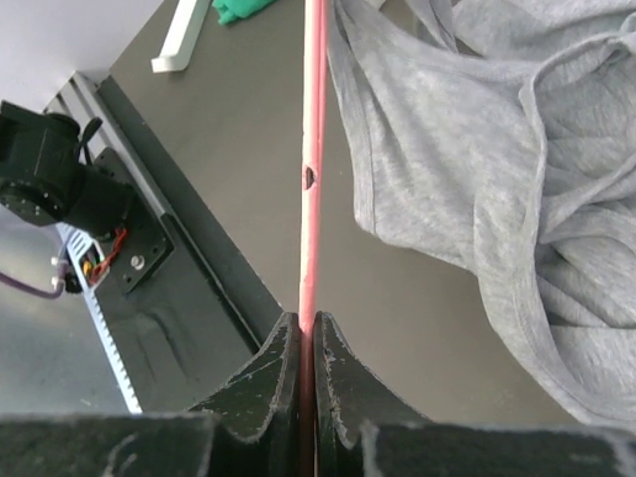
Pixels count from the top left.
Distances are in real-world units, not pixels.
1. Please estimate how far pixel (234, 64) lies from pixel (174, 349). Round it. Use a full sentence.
The direct distance between pixel (234, 64) and pixel (174, 349) works out to 30 cm.
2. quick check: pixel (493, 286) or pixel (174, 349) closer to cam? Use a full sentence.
From the camera's viewpoint, the closer of pixel (493, 286) and pixel (174, 349) is pixel (493, 286).
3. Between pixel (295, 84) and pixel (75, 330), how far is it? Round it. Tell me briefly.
The 3D distance between pixel (75, 330) and pixel (295, 84) comes to 33 cm.
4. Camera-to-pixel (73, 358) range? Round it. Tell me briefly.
Pixel (73, 358) has a depth from the camera of 48 cm.
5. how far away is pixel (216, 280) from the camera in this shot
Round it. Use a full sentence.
Relative to the camera, pixel (216, 280) sits at a depth of 43 cm.
